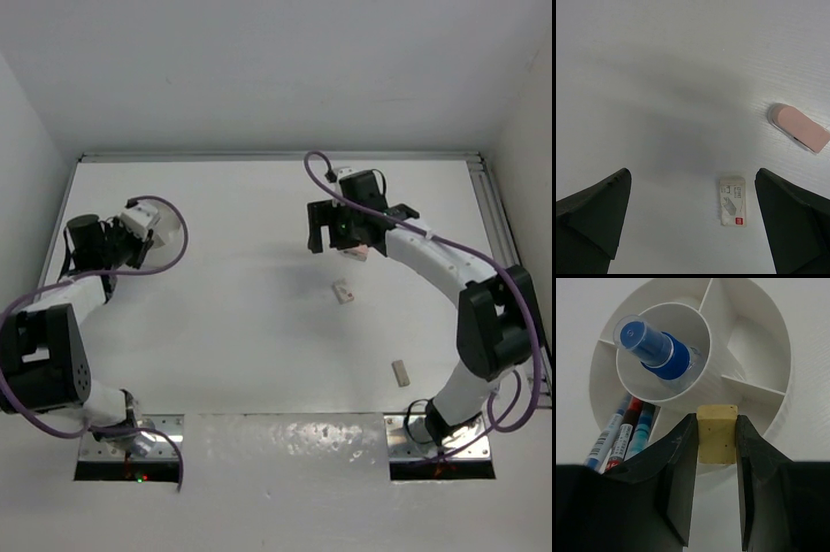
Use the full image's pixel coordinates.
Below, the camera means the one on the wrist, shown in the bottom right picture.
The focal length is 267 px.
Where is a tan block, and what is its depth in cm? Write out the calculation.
Pixel: (717, 433)
Endpoints: (717, 405), (717, 464)
Apparent size = 464 − 405 = 59 px
Physical size ≈ 3.1 cm
Depth = focal length × physical size / apparent size = 267 × 3.1 / 59 = 14.0 cm
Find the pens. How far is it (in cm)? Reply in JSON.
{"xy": [628, 433], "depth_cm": 17.1}
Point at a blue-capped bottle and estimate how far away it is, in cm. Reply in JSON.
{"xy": [654, 347], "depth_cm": 11.6}
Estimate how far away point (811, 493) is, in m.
0.032
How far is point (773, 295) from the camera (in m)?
0.268
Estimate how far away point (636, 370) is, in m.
0.161
